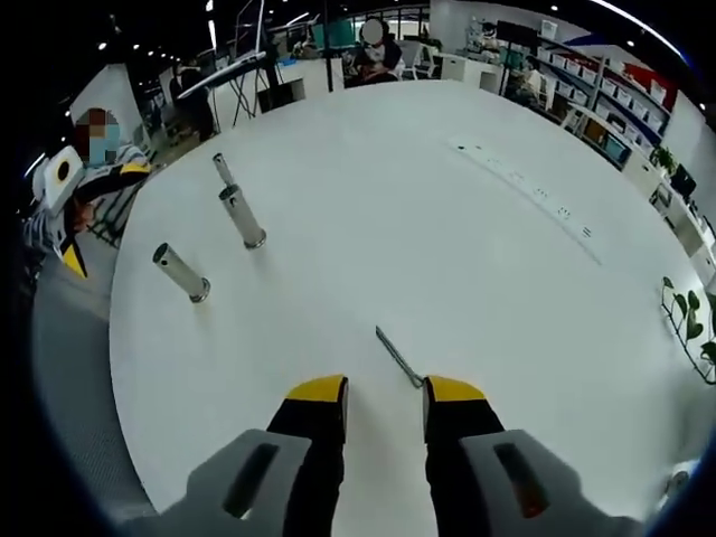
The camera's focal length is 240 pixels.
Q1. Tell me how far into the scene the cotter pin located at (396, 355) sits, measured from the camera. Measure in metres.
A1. about 0.154 metres

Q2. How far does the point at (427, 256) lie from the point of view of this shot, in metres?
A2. about 0.198 metres

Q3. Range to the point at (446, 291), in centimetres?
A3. about 17.9 centimetres

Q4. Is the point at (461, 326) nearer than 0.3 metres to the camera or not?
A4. yes

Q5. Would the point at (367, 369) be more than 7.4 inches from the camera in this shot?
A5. no

